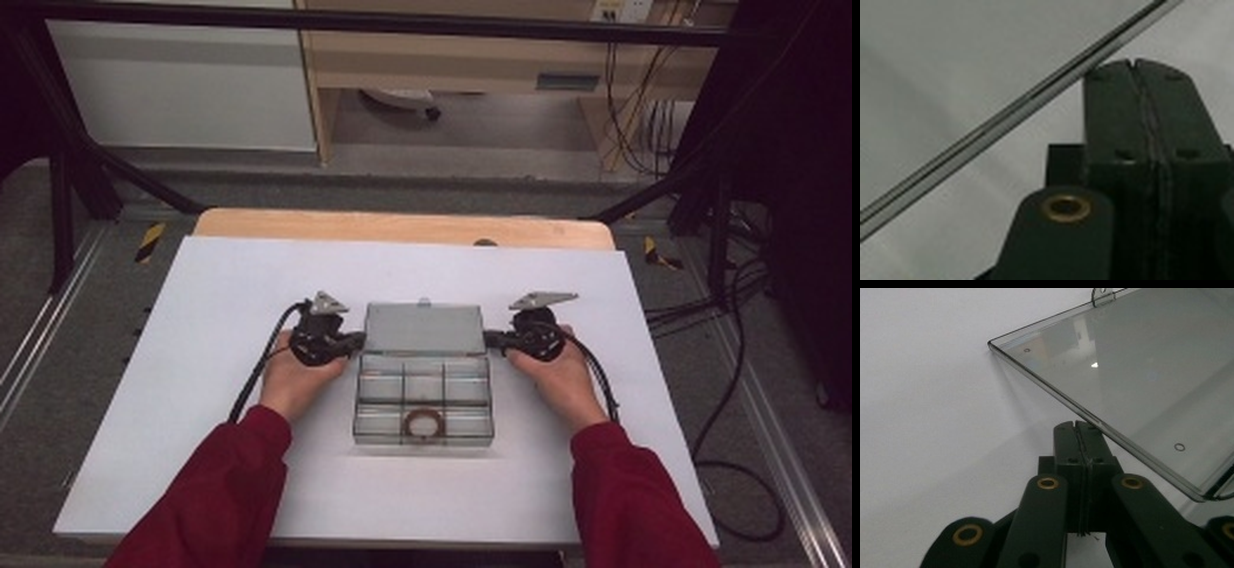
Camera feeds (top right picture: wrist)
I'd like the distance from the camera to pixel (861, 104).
Its depth is about 0.129 m.
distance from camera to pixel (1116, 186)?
0.080 m.
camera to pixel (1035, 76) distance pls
Depth: 0.123 m.
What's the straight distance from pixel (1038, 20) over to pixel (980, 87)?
About 0.020 m apart.
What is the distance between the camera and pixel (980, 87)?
Looks like 0.125 m.
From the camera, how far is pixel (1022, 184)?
I'd estimate 0.114 m.
